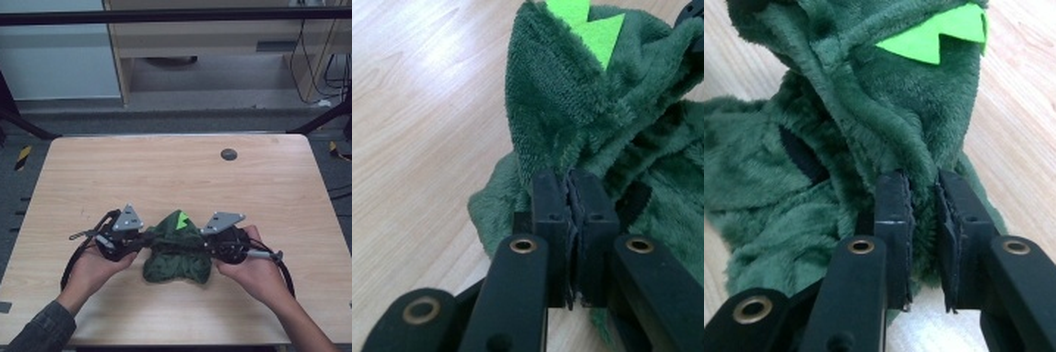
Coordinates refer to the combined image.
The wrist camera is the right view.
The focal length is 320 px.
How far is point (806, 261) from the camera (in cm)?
12.9
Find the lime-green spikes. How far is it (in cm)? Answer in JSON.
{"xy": [936, 33], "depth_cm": 9.5}
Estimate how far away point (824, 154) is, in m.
0.16
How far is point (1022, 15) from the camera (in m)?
0.28
